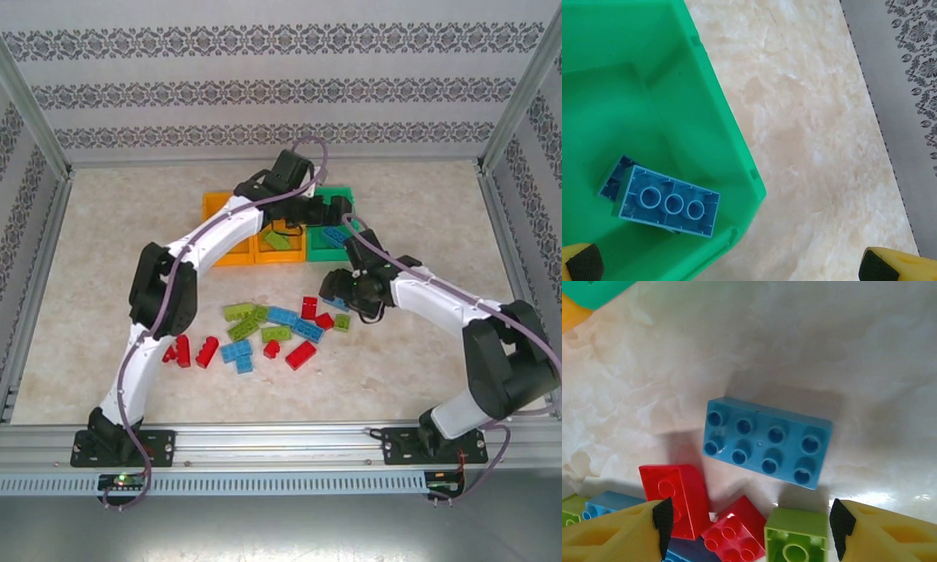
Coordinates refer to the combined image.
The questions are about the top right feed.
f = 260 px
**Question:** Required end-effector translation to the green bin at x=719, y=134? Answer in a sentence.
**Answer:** To land the fingertips on the green bin at x=719, y=134, translate the gripper 0.7 centimeters left, 1.4 centimeters up and 9.2 centimeters forward.

